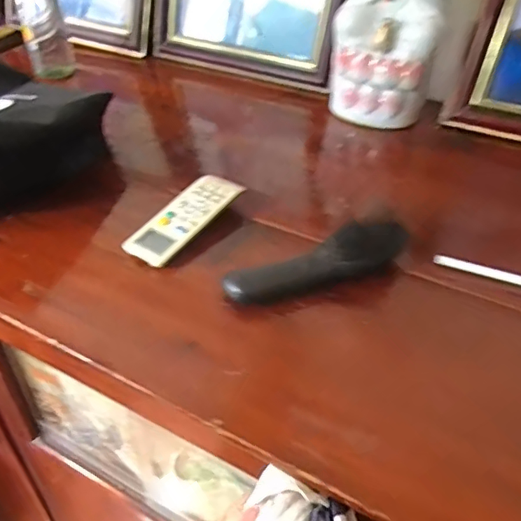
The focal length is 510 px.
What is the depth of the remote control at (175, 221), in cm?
49.3
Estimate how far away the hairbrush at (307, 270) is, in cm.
42.8
